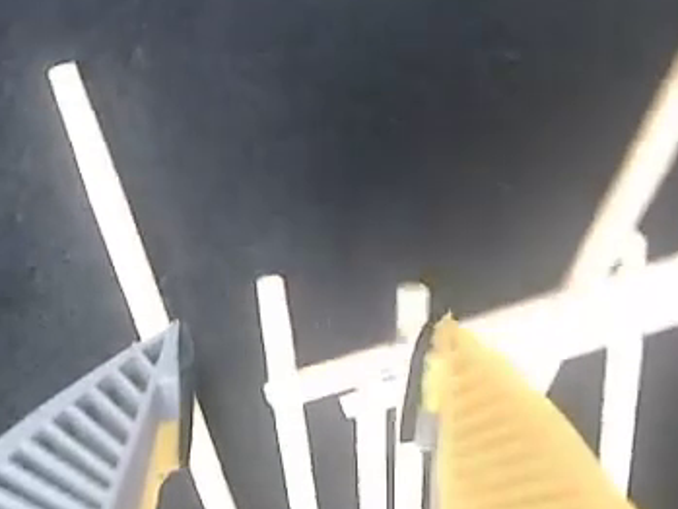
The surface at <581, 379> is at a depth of 18 centimetres.
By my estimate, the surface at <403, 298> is 17 centimetres from the camera.
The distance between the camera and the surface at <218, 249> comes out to 16 centimetres.
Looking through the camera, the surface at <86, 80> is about 15 centimetres away.
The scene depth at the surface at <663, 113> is 16 centimetres.
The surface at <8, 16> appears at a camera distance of 14 centimetres.
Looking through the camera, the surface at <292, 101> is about 15 centimetres away.
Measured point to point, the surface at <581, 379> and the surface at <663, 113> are 6 centimetres apart.
